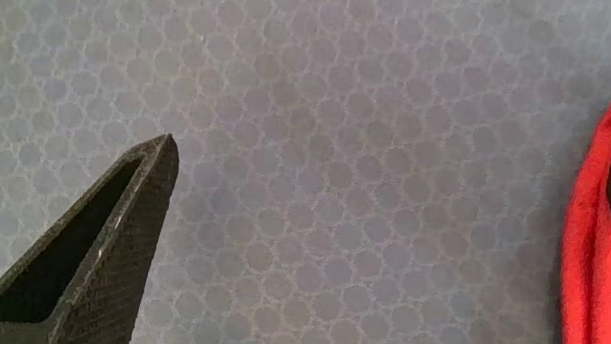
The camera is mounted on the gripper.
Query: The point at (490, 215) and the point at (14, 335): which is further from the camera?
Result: the point at (490, 215)
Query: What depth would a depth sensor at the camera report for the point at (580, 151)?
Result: It's roughly 13.5 centimeters from the lens.
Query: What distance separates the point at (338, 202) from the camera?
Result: About 13.8 centimeters from the camera.
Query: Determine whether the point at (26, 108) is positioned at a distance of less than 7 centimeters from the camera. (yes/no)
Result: No.
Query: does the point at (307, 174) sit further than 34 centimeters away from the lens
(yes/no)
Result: No.
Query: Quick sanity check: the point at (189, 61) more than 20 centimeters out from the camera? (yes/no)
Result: No.
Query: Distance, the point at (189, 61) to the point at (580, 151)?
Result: That's roughly 9.9 centimeters.
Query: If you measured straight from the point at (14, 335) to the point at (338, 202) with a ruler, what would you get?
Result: Best guess: 8.0 centimeters.
